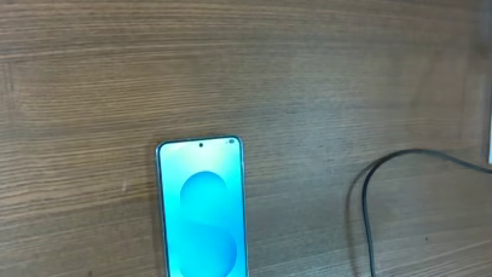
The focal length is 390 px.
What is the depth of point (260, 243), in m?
0.35
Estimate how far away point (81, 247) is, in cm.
28.5
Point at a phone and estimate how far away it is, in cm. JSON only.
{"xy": [200, 162], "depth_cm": 30.5}
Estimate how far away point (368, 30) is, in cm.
36.4
